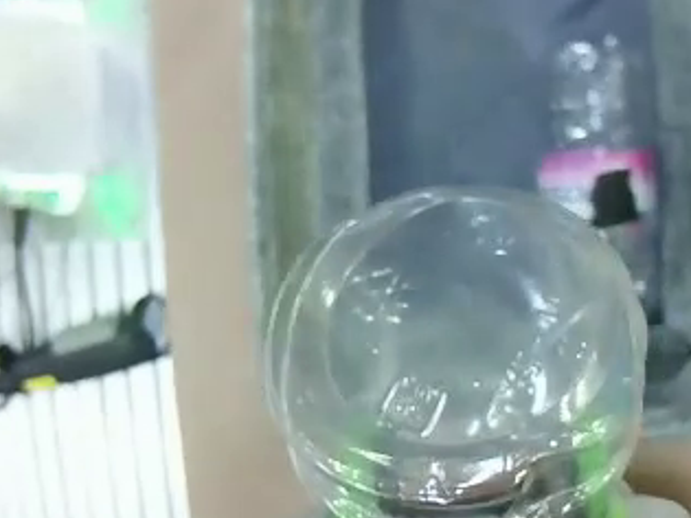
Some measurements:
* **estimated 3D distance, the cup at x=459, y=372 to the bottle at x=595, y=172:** 264 mm
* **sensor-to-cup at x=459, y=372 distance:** 102 mm
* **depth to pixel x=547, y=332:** 102 mm
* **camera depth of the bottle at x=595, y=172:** 343 mm
